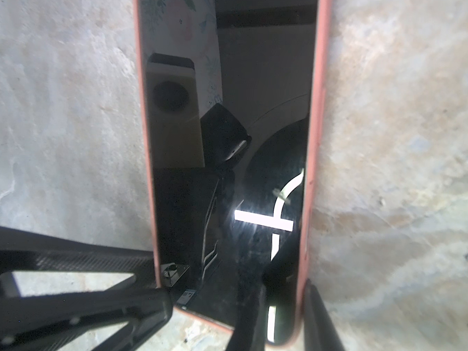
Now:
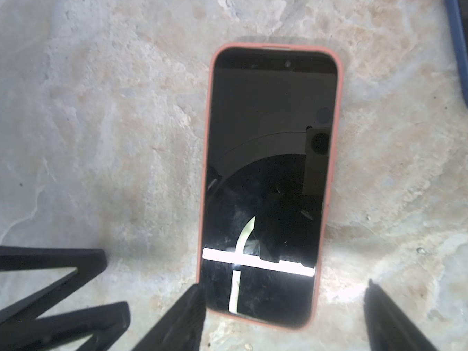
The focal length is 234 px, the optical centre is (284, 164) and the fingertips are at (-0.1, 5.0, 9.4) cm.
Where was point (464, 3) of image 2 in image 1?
out of view
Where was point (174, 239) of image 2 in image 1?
[137, 220]
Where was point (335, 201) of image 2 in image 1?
[329, 176]
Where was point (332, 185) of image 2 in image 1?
[322, 150]
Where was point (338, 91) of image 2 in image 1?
out of view
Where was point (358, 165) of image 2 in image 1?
[366, 117]
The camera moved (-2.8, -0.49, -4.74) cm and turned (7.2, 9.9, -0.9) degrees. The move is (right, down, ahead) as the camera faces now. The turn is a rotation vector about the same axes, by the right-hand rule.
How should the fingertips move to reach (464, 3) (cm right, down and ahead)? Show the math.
In image 1: out of view, so can't triangulate
Estimated depth ≈ 11.3 cm
Right of the camera ≈ 8.7 cm
Down from the camera ≈ -7.3 cm
From the fingertips = (right, down, depth) − fingertips = (8.7, -7.3, 11.3) − (-0.1, 5.0, 9.4) = (8.8, -12.3, 1.9) cm
If I closed now, would that point be between the fingertips? no
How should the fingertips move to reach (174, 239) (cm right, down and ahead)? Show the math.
In image 1: (137, 220)
Lens distortion: small
Corrected for the turn = (137, 220) rotated by (-7.2, -9.9, 0.9) degrees = (63, 260)
Shift in x = 63 − 174 = -111 px
Pixels from centre = 63 − 284 = -221 px
Depth = (focal length × move right − pixels from centre × move ahead) / shift = (234 × (-2.8) − (-221) × (-4.74)) / (-111) = (-655.2 − 1047.54) / (-111) = -1702.74 / (-111) = 15.3 cm
Right of the camera ≈ -7.2 cm
Down from the camera ≈ 4.6 cm
From the fingertips = (right, down, depth) − fingertips = (-7.2, 4.6, 15.3) − (-0.1, 5.0, 9.4) = (-7.1, -0.4, 5.9) cm
If I closed now, would that point be between the fingertips? no
